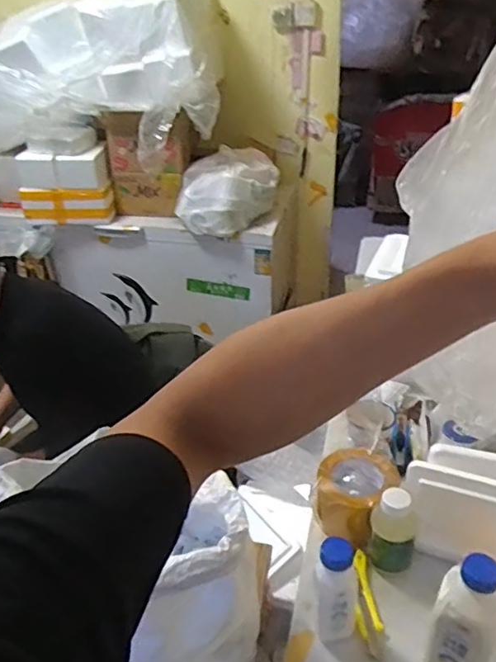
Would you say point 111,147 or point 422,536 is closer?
point 422,536

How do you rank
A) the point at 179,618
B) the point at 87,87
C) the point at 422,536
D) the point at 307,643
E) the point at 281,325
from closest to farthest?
1. the point at 281,325
2. the point at 179,618
3. the point at 307,643
4. the point at 422,536
5. the point at 87,87

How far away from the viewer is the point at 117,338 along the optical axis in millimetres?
1592

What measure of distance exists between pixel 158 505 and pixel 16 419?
5.176 feet

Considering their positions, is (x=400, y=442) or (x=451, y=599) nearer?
(x=451, y=599)

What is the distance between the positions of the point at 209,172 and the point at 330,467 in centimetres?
152.0

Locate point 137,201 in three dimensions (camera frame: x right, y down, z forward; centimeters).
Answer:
(-42.4, -49.5, 224.0)

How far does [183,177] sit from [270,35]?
726mm

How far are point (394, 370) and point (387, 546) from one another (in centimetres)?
55.3

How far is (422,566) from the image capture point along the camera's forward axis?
83.5cm

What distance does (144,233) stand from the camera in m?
2.23

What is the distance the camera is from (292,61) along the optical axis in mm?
2446

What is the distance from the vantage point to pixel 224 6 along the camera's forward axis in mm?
2305

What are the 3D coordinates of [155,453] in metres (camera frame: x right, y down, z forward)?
(-0.052, 0.069, 0.331)

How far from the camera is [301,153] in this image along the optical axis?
2.53 m

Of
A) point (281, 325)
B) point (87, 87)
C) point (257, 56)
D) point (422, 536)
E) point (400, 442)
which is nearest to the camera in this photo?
point (281, 325)

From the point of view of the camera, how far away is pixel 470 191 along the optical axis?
0.49 m

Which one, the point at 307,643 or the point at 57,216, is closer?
the point at 307,643

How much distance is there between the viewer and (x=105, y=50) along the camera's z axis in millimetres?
2024

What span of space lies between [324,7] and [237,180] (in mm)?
763

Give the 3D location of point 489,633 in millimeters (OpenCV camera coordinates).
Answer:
(246, 308, 600)

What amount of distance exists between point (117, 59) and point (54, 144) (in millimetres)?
381

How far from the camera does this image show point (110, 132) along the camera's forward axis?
215.7 cm
